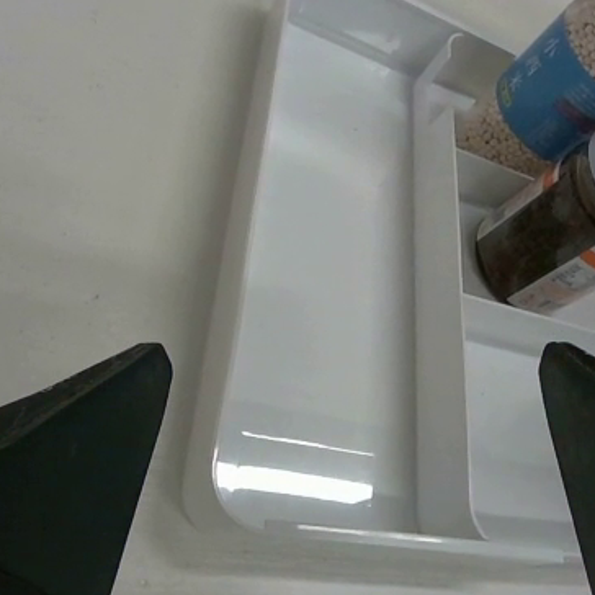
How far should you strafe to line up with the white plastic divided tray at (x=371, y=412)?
right: 0.5 cm
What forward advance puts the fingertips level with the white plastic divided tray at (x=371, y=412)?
4.8 cm
